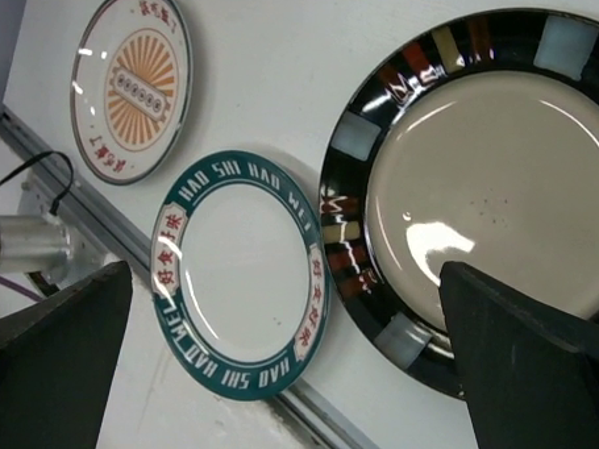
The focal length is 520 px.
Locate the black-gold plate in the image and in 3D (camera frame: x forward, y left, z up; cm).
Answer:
(514, 191), at (30.1, -12.4, 1.9)

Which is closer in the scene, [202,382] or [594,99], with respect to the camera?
[594,99]

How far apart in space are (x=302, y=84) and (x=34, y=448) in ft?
1.11

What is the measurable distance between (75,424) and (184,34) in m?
0.40

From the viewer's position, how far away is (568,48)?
26.6cm

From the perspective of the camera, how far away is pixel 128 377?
530 millimetres

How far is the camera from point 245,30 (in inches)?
16.84

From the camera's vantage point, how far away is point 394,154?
0.34 metres

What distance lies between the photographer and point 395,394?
353mm

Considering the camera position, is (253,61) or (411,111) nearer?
(411,111)

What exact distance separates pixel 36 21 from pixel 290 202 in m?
0.49

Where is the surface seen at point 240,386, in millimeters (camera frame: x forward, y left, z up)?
(419, 47, -128)

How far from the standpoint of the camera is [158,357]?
0.50m

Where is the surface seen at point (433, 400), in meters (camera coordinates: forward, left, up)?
(0.337, -0.085, -0.112)

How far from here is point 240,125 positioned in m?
0.43

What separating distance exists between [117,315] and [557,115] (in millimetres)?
254

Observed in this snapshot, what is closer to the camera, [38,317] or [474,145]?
[38,317]

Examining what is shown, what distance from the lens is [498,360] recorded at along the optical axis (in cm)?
11.1

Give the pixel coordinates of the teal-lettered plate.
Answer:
(244,277)
